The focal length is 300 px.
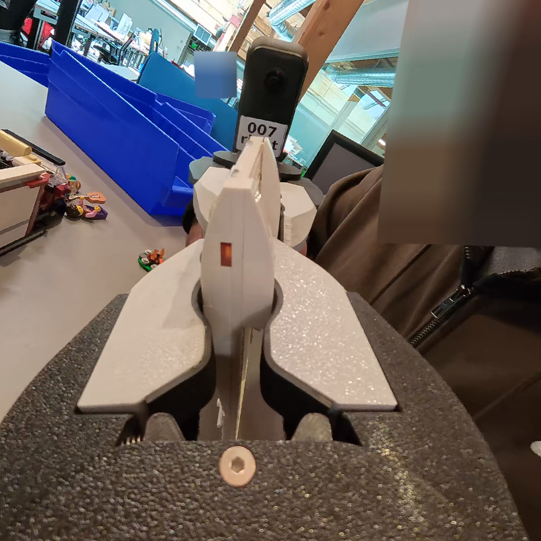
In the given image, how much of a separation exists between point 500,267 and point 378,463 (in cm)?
24.5

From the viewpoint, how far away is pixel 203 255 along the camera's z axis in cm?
8.1

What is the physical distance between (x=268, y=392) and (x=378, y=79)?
5.278 meters

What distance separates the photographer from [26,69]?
0.675 metres

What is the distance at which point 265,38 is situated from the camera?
0.204m

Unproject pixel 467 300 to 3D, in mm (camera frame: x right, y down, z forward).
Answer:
(149, 23, 249)

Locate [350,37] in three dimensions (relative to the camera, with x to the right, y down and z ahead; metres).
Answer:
(1.036, -3.136, 4.071)

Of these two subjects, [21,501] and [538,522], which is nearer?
[21,501]

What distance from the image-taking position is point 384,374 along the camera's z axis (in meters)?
0.073

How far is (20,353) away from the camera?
156mm

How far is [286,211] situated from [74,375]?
125 mm

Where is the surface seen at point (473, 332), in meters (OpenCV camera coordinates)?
(0.149, 0.046, 0.243)

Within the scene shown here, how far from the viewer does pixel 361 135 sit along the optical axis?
4.695 metres

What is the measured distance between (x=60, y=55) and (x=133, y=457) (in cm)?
54.2

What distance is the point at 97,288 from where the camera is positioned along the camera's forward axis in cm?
22.8

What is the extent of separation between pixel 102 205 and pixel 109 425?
0.337 meters

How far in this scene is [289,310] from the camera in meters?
0.088

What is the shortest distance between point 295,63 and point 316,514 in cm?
24.3

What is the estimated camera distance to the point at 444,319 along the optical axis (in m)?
0.258
